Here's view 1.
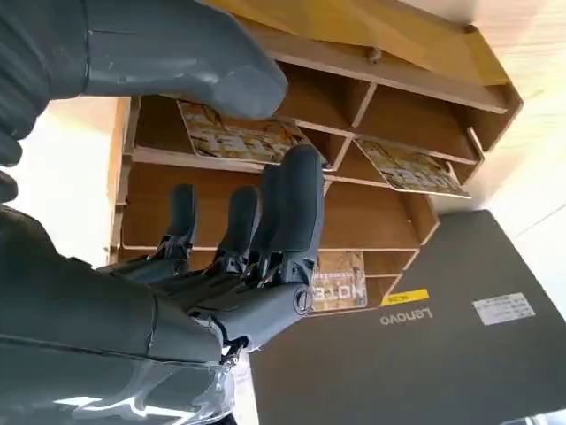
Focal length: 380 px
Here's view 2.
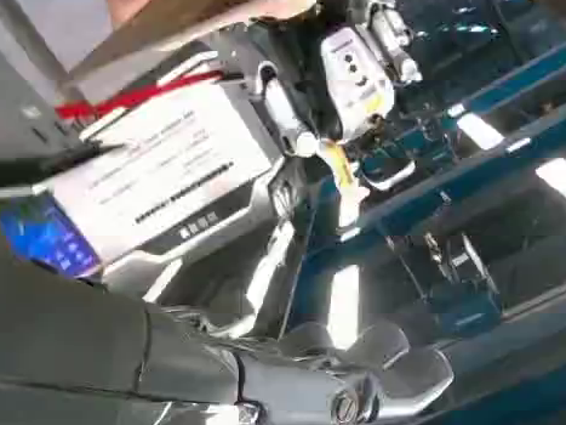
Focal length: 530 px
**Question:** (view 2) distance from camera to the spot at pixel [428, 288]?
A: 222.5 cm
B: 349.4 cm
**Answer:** A

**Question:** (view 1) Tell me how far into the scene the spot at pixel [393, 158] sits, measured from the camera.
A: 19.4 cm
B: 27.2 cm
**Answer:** A

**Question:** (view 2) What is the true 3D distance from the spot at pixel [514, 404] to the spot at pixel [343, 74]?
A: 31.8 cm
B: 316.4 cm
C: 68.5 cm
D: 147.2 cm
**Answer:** D

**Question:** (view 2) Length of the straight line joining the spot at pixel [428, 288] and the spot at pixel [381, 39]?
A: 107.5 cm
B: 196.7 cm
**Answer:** A

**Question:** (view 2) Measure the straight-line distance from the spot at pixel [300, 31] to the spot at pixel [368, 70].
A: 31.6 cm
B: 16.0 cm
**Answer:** A

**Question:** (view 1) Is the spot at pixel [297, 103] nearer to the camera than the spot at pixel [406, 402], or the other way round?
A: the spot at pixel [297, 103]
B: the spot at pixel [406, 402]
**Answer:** A

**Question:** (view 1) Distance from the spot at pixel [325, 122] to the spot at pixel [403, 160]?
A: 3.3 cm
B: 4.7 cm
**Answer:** B

